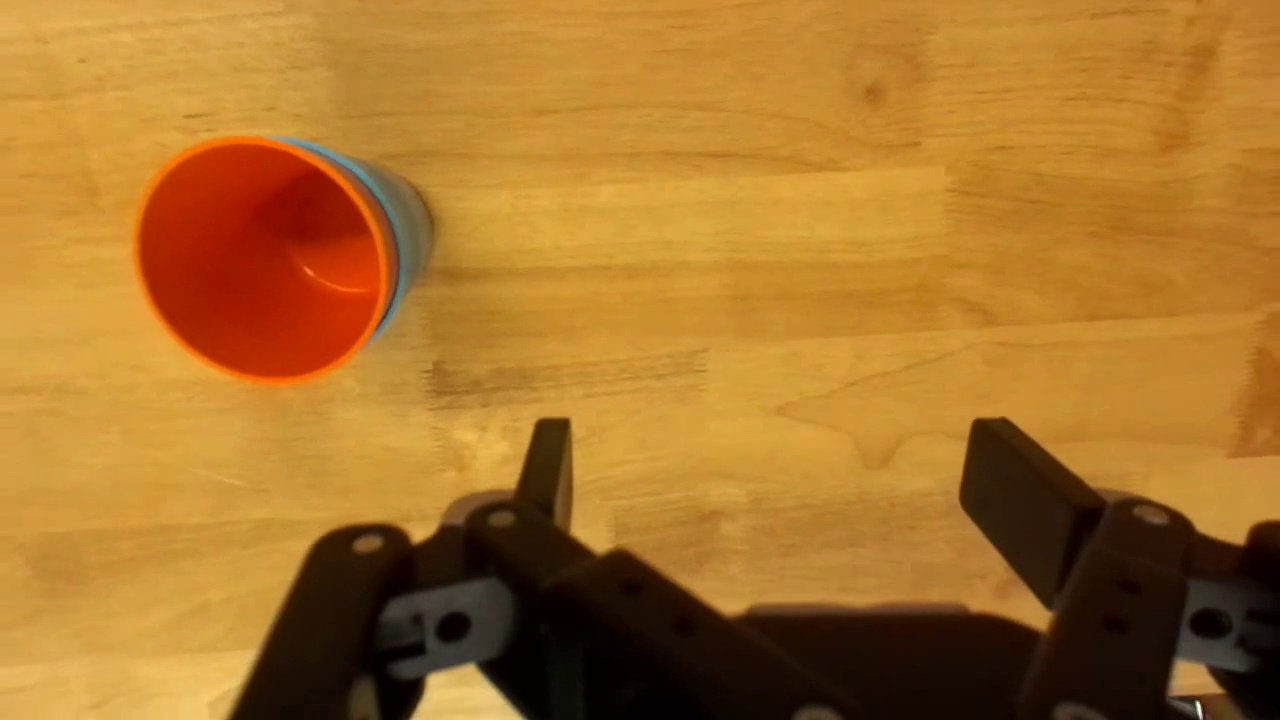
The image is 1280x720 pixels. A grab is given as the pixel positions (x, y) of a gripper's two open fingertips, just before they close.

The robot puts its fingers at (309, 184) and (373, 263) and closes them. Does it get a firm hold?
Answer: No

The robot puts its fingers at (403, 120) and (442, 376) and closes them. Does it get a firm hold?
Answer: No

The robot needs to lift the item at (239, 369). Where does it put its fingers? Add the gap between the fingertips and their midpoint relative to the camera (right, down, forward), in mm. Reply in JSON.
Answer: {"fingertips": [[330, 126], [415, 323]], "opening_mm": 90, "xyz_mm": [-117, -59, 321]}

